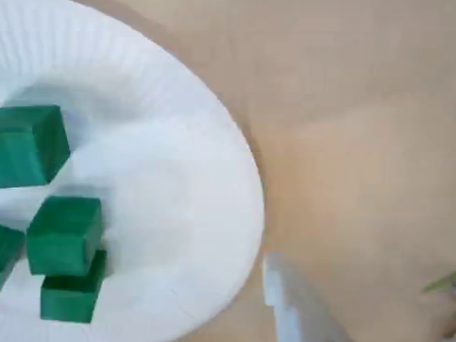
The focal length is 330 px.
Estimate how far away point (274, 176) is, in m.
0.14
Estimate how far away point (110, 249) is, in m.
0.15
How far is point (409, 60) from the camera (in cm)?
11.9
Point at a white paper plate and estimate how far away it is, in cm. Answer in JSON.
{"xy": [165, 157], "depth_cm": 12.9}
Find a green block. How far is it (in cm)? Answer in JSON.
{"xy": [18, 147], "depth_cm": 10.3}
